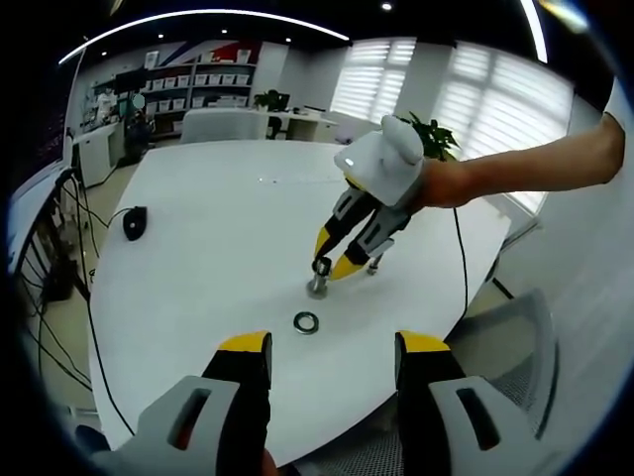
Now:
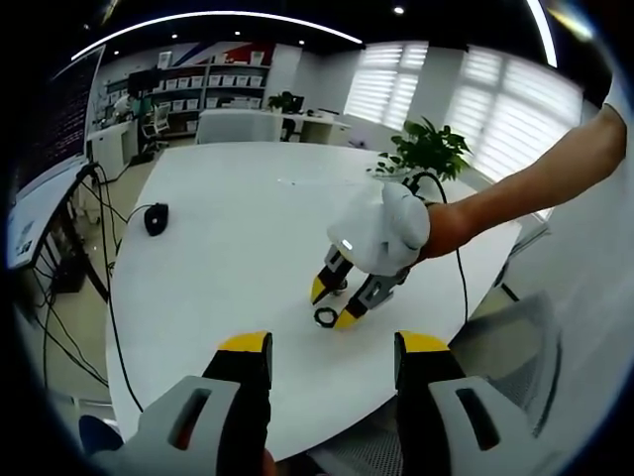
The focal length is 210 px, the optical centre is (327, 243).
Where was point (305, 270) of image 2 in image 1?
[290, 270]
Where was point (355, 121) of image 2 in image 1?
[341, 118]
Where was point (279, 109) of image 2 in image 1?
[265, 107]
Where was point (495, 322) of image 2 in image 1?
[490, 320]
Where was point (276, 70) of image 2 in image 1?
[263, 68]
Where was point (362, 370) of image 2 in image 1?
[352, 373]
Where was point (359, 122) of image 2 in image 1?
[345, 119]
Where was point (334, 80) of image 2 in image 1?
[320, 78]
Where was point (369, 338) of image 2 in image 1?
[358, 339]
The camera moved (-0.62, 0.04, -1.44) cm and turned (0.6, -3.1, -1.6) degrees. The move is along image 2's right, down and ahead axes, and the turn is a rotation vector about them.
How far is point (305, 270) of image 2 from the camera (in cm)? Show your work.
Same point in image 1: (290, 270)
Lens distortion: small
Corrected for the turn = (290, 270) rotated by (-0.6, 3.1, 1.6) degrees = (301, 271)
Parallax in x = 301 - 305 = -4 px, too small to triangulate
Estimated depth ≈ 36.6 cm
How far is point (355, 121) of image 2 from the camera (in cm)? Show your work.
Same point in image 1: (341, 118)
Lens distortion: too large to triangulate
Estimated depth ≈ 330.5 cm
